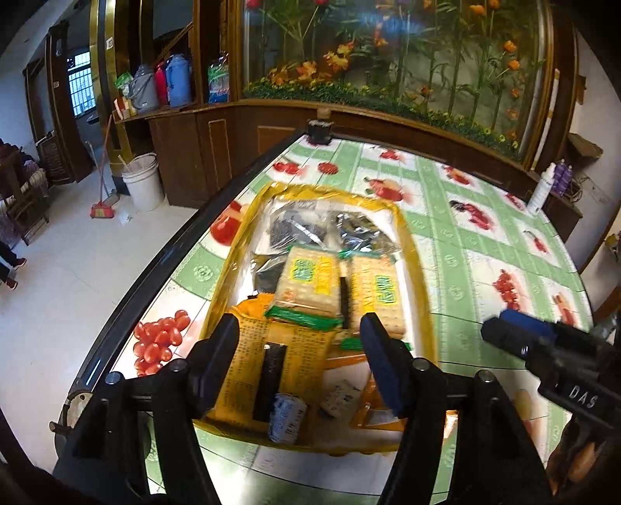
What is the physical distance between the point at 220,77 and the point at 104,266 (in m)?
1.39

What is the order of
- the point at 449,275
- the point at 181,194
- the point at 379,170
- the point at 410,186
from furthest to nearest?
the point at 181,194 → the point at 379,170 → the point at 410,186 → the point at 449,275

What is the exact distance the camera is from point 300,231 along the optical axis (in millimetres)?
259

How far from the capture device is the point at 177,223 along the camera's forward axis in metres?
1.50

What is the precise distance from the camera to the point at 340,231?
0.27 meters

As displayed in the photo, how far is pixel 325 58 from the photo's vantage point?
913mm

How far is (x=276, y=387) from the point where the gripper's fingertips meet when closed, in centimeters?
5.8

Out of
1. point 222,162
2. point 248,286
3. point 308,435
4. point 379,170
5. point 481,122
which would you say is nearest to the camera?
point 308,435

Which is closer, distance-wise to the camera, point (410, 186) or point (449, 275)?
point (449, 275)

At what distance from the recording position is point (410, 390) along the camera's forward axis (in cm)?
6.4

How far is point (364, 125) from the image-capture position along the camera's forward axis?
109.1 cm

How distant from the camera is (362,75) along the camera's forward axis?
3.180ft

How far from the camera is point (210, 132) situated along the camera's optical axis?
1219mm

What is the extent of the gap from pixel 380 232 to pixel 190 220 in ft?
0.89

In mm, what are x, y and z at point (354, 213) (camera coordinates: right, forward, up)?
(73, 307, 55)

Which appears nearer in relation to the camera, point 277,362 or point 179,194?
point 277,362

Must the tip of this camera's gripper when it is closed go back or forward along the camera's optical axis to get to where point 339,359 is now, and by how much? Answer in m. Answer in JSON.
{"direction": "forward", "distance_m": 0.056}

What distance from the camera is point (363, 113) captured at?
103.3 centimetres

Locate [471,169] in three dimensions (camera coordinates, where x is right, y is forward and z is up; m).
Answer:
(0.977, 1.037, 0.482)

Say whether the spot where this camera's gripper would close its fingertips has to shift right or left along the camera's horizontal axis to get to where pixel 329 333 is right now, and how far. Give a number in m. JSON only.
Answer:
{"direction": "right", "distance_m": 0.022}

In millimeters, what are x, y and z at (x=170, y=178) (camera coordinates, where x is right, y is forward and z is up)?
(-902, 1452, 540)

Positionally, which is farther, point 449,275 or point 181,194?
point 181,194

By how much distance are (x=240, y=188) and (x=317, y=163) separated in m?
0.19

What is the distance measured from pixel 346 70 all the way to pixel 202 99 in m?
0.87

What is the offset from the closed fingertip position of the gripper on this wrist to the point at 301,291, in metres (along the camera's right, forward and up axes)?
(0.002, 0.044, 0.008)

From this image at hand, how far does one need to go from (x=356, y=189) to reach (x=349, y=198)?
0.10 metres

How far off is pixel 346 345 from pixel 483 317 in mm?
197
